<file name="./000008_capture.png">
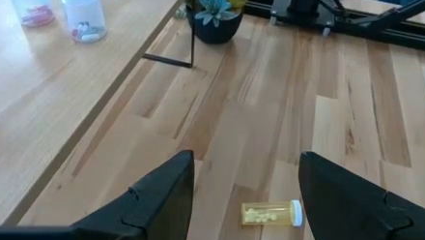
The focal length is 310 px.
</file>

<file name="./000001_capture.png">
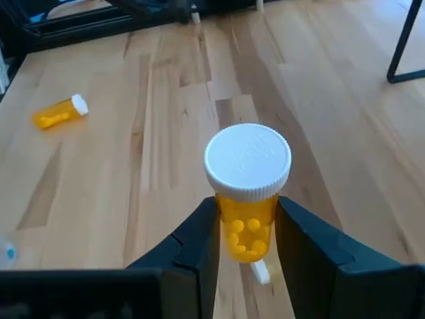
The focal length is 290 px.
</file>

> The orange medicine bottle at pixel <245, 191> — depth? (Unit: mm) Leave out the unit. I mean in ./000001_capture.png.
82
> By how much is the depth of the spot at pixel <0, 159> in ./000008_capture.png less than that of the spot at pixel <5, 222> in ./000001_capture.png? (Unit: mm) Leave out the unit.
75
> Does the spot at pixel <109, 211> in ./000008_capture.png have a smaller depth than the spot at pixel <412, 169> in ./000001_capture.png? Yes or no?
Yes.
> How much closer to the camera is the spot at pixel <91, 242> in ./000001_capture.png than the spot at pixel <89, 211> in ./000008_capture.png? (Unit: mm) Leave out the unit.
89
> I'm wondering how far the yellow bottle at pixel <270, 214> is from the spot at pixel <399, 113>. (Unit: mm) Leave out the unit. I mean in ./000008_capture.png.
284
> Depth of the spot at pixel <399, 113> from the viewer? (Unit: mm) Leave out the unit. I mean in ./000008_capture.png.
477
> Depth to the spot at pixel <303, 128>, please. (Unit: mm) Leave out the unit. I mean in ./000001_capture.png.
297
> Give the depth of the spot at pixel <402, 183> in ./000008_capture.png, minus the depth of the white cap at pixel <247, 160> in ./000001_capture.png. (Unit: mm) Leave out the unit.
304
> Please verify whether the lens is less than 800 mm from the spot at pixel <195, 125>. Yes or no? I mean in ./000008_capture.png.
Yes.
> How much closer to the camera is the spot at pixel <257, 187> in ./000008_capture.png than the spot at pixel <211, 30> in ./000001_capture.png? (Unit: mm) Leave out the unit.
71
